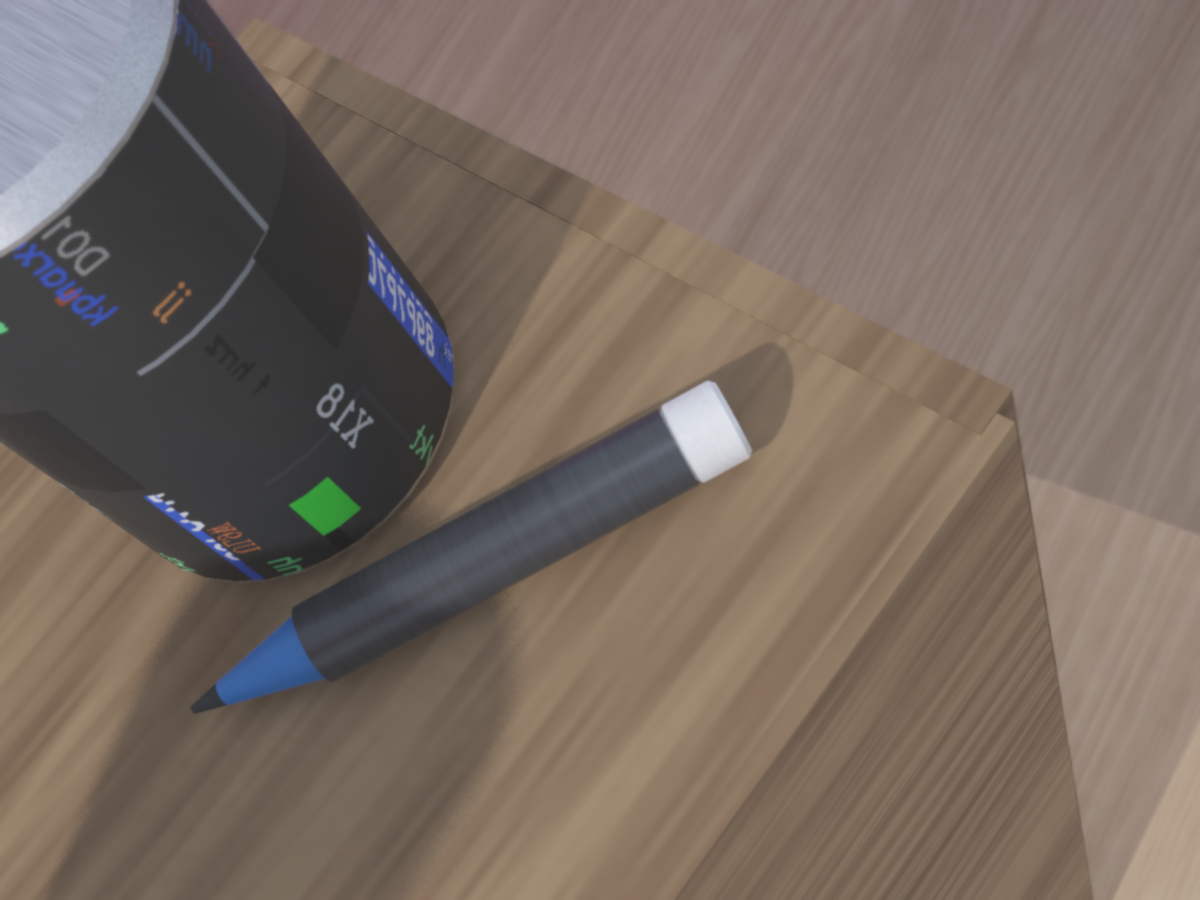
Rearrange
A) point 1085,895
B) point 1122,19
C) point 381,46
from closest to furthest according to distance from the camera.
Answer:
point 1085,895
point 1122,19
point 381,46

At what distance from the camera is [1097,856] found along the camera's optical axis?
2.239 feet

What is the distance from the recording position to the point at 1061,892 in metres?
0.542

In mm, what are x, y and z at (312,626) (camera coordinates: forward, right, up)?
(269, -50, -31)

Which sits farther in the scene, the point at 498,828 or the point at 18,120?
the point at 498,828

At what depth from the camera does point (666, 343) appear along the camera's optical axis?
291 millimetres

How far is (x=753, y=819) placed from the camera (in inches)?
10.02

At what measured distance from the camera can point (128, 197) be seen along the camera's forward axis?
20.9cm

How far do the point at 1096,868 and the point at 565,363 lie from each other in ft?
1.607

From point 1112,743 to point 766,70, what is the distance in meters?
1.416

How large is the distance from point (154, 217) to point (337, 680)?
97 millimetres

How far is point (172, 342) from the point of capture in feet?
0.749

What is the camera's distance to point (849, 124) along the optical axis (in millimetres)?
1895

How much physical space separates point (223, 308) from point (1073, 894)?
1.467 ft

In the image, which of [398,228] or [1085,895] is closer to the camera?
[398,228]

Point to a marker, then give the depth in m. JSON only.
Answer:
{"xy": [493, 547], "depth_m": 0.266}

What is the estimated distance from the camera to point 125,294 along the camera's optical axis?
217mm

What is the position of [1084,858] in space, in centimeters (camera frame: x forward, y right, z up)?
(54.6, 17.2, -14.5)
